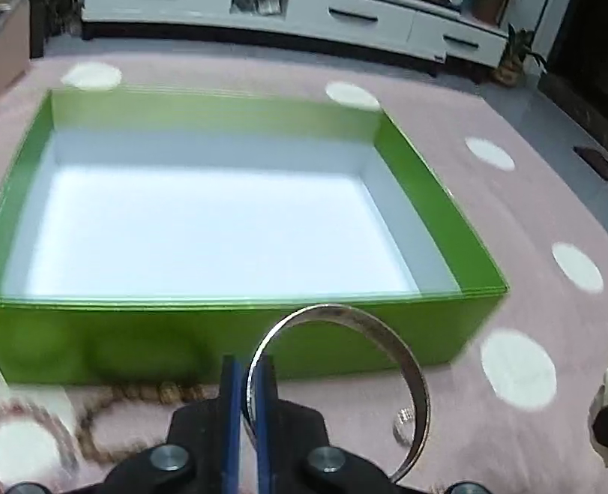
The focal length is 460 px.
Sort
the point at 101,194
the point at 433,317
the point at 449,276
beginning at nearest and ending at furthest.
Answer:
the point at 433,317 < the point at 449,276 < the point at 101,194

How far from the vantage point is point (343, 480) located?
0.073m

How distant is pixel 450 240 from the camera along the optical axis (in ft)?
0.976

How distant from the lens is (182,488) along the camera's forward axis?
0.237 ft

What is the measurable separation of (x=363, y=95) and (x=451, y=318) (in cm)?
41.8

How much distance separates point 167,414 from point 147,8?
5.925ft

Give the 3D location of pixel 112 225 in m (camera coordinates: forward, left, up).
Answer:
(0.304, 0.134, 0.016)

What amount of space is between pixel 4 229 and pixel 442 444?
0.900 feet

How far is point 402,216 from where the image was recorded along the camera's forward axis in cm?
35.6

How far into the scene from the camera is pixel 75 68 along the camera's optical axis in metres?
0.477

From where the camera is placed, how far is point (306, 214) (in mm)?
367

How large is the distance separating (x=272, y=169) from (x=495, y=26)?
2413mm

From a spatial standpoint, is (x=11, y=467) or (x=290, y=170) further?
(x=290, y=170)

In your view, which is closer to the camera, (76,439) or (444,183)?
(76,439)

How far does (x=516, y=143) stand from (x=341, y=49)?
1.556 meters

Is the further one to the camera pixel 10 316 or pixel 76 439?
pixel 76 439

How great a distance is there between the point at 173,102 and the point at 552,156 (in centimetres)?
200.3

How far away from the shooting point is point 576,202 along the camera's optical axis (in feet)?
1.767

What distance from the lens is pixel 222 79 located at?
52.2 cm

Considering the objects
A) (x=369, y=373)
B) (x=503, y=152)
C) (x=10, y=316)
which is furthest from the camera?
(x=503, y=152)

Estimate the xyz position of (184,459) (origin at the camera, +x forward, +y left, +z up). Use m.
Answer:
(0.075, 0.021, -0.039)

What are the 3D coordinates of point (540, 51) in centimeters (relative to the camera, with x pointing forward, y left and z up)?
(252.9, -158.2, 125.3)

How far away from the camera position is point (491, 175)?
51.5 centimetres
